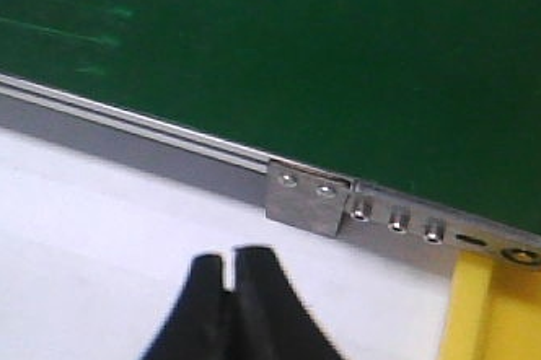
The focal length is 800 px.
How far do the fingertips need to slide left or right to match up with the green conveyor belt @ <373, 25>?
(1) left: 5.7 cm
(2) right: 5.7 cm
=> 2
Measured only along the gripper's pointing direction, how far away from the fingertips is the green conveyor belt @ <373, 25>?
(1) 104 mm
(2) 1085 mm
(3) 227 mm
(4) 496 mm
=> 3
